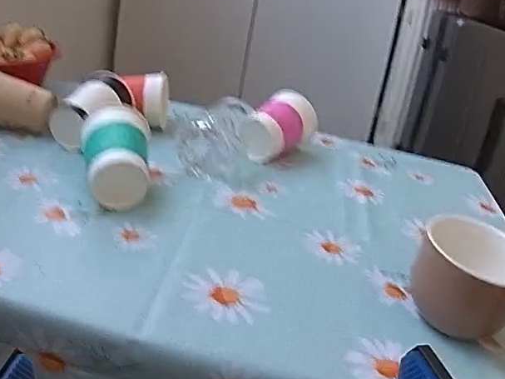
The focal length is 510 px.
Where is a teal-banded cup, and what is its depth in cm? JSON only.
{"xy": [116, 159], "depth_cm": 44.3}
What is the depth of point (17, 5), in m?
1.211
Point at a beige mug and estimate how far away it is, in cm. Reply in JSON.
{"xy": [472, 277], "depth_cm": 32.8}
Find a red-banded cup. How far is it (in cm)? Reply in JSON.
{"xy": [149, 97], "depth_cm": 62.4}
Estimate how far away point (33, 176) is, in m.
0.506
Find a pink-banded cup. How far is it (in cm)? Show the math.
Location: (280, 126)
Edge pixels: (260, 105), (296, 149)
Span in pixels = √((296 − 260)² + (149 − 105)²) = 57 px
True span ≈ 7.0 cm
Distance from the camera = focal length × true span / span in pixels = 510 × 7.0 / 57 = 62.6 cm
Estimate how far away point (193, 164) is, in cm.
55.5
